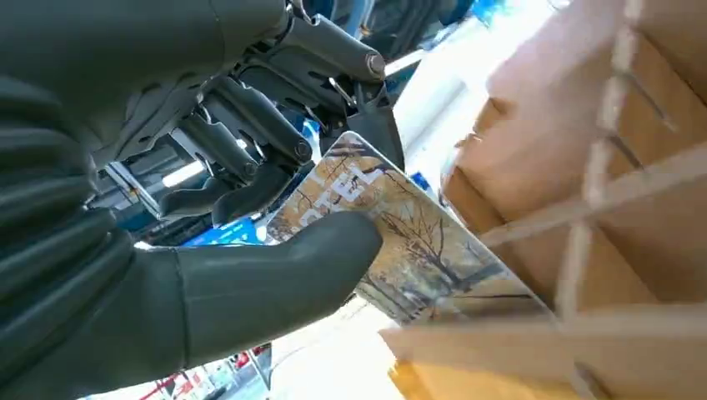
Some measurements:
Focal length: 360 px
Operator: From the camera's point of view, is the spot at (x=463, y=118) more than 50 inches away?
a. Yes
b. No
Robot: b. No
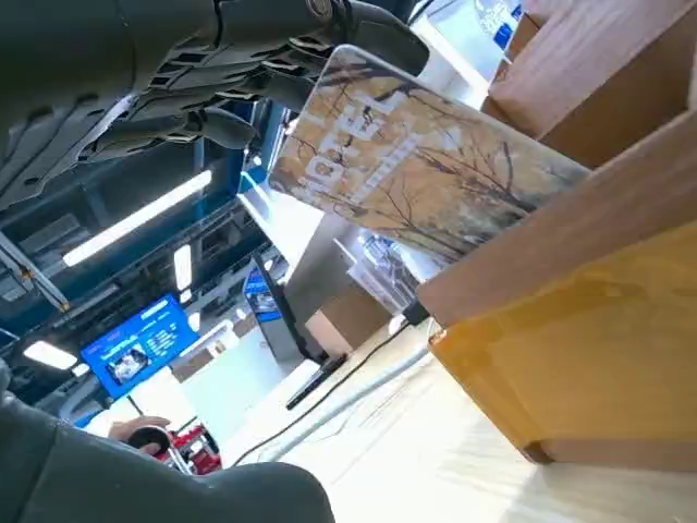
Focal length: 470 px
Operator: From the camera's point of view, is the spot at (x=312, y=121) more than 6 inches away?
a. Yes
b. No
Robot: b. No
